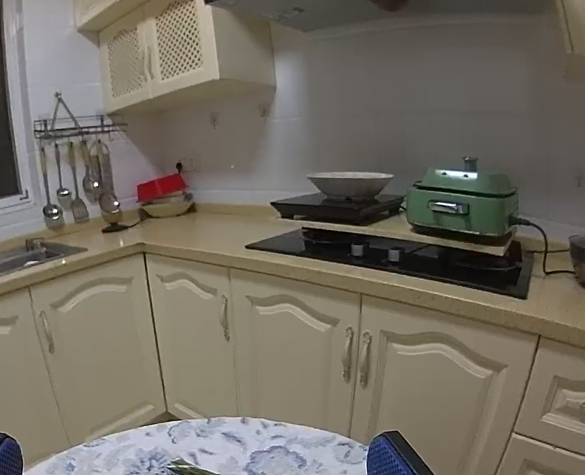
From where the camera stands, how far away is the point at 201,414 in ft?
4.608

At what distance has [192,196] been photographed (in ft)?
6.780

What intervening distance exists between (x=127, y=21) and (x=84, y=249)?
1.090 m

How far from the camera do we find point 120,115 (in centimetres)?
190.2

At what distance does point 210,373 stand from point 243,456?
2.911 feet

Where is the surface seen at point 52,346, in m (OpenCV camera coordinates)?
(-0.757, 0.334, 1.132)

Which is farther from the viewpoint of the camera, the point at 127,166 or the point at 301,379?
the point at 127,166

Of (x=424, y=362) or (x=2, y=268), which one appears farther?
(x=2, y=268)

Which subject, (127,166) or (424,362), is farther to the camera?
(127,166)

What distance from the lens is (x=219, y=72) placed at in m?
1.401

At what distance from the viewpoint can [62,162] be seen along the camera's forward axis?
169.0 cm

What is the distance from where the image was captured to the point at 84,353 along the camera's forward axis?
123.0 centimetres

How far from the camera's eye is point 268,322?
3.683ft

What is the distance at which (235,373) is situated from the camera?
124.6 cm

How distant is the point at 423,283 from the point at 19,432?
128.8 cm

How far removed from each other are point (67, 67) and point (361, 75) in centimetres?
132.3

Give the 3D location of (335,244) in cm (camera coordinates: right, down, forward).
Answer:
(12.2, 1.8, 119.6)

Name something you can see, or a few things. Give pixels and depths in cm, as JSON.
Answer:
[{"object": "green cooker", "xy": [461, 202], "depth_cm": 85.6}]
